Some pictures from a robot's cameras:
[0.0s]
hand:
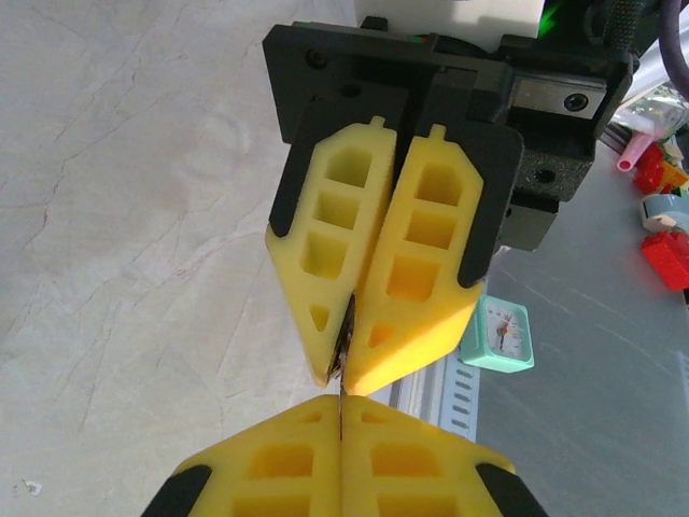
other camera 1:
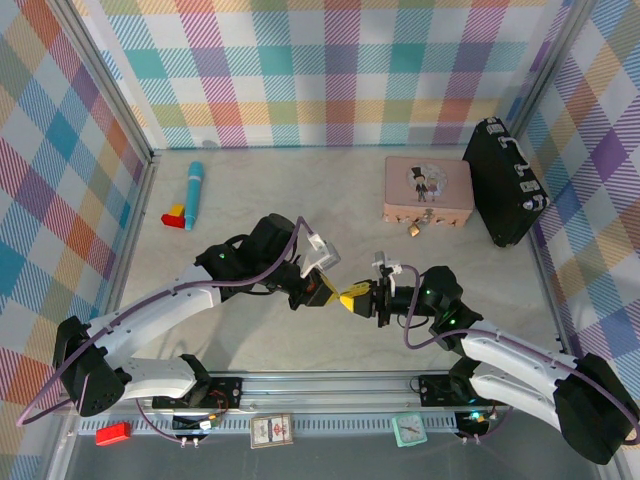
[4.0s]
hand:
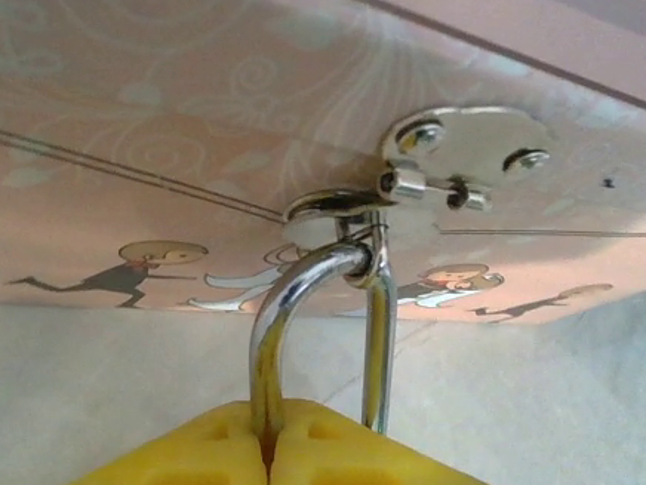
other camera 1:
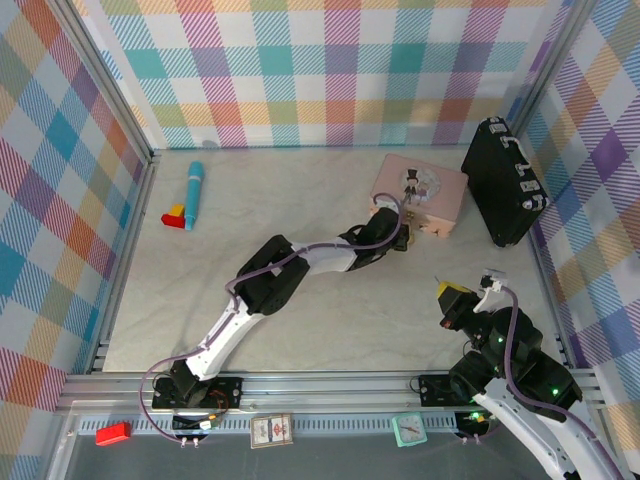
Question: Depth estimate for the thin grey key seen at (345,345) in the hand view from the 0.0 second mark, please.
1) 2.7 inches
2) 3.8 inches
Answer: 2) 3.8 inches

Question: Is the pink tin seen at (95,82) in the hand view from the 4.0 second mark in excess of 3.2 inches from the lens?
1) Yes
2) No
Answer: 2) No

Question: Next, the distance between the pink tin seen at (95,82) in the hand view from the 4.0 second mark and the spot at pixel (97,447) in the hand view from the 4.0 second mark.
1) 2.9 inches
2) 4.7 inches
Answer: 1) 2.9 inches

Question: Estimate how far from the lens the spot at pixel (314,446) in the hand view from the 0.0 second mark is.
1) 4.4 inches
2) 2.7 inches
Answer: 2) 2.7 inches

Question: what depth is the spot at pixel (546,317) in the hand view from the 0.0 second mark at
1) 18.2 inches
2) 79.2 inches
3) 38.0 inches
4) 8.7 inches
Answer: 1) 18.2 inches

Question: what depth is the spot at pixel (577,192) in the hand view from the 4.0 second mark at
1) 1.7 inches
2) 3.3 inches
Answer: 2) 3.3 inches

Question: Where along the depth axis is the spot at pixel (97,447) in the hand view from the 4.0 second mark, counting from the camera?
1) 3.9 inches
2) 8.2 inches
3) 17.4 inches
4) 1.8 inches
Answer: 1) 3.9 inches

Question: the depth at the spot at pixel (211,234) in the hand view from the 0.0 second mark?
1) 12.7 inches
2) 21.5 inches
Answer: 1) 12.7 inches

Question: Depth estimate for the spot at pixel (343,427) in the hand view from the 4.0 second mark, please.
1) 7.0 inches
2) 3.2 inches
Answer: 2) 3.2 inches

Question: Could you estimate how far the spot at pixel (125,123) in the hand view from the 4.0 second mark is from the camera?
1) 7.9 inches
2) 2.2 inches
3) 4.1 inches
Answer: 2) 2.2 inches

